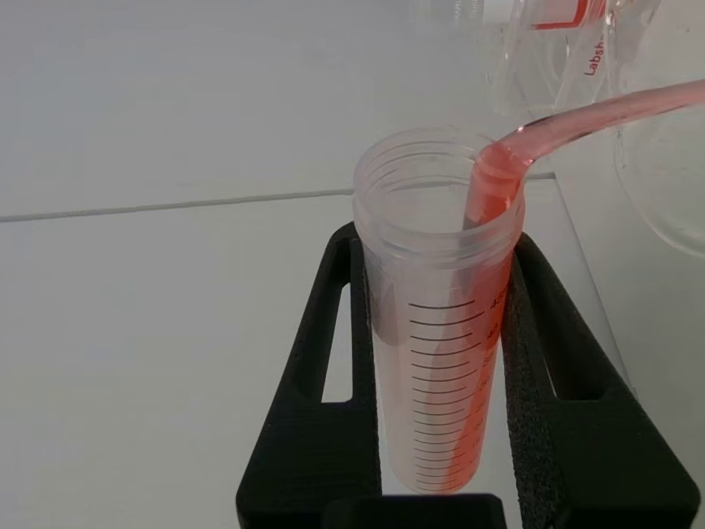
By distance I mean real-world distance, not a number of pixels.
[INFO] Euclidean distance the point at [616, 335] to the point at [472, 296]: 28 cm
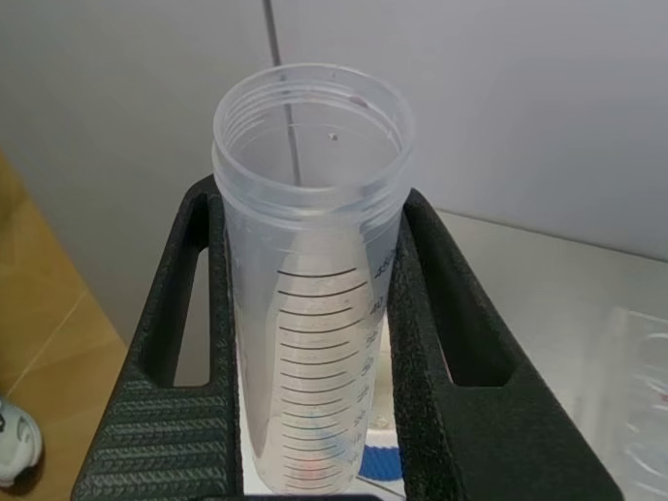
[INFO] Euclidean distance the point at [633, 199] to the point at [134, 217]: 52 cm
